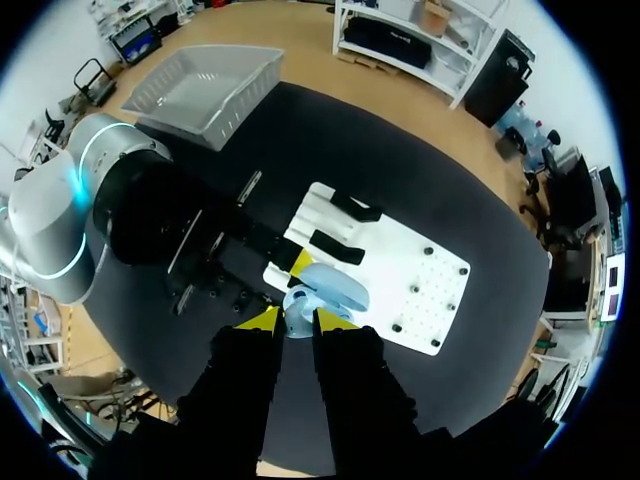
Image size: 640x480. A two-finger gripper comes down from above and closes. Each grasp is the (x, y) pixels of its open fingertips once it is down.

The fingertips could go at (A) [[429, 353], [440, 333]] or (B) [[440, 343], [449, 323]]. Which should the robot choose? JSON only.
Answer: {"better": "A", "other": "finger_hits_object"}

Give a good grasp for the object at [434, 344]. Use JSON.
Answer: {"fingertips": [[430, 353], [438, 333]]}

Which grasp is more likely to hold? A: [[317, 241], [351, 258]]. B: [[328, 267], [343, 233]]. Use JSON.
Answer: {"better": "B", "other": "too_narrow"}

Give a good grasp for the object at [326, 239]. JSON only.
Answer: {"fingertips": [[327, 264], [341, 235]]}

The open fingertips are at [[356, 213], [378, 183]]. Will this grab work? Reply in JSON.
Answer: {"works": false, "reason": "finger_hits_object"}

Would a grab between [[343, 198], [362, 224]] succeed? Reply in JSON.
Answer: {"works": false, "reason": "too_narrow"}

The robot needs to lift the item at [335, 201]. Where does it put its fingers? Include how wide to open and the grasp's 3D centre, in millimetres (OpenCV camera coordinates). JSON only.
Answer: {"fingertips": [[326, 191], [379, 229]], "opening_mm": 90, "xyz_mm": [64, -32, 285]}

